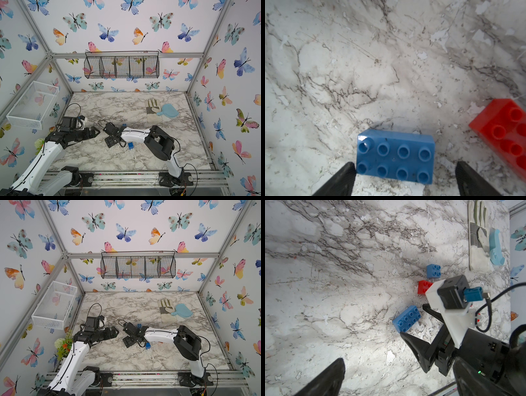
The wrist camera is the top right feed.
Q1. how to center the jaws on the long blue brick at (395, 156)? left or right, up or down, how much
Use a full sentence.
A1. Centering the claw on the long blue brick at (395, 156) means moving it 0.6 centimeters to the left and 1.3 centimeters up.

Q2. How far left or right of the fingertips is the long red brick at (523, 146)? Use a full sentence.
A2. Measured sideways from the fingers, the position of the long red brick at (523, 146) is 8.9 centimeters to the right.

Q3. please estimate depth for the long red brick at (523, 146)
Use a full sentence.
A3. The long red brick at (523, 146) lies at roughly 8.6 centimeters from the camera.

